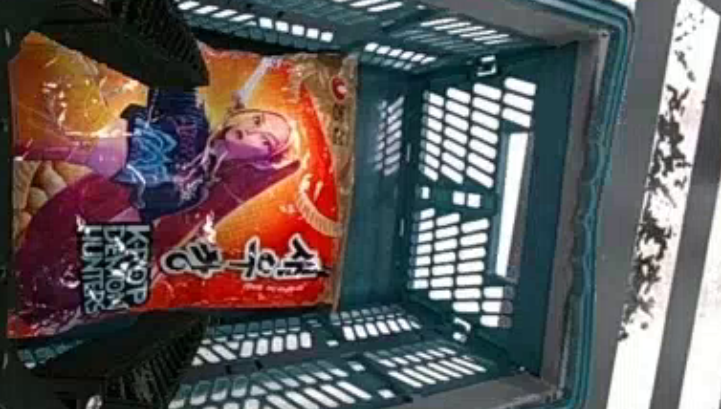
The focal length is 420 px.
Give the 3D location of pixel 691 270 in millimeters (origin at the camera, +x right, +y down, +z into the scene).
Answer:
(1775, 354, 2214)

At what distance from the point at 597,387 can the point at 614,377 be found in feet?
0.444

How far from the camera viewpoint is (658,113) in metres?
1.887

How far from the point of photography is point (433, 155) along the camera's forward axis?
0.310m

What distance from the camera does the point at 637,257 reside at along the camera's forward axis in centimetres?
194.2

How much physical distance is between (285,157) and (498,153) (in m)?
0.130

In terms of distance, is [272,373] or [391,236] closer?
[272,373]

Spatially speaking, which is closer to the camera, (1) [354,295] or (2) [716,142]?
(1) [354,295]

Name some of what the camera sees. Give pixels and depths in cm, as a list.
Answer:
- snack bag (270,192): 23.6 cm

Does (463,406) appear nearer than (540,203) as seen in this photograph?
Yes

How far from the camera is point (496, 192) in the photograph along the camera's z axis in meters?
0.258

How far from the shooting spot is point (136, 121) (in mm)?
202

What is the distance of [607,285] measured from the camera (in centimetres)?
184.8

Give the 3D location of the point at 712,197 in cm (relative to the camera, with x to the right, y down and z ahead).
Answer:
(191.3, -3.7, 223.7)

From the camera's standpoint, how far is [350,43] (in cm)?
25.1

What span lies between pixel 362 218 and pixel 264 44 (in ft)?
0.464

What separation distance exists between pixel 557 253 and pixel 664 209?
7.428 ft

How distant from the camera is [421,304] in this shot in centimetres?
31.7
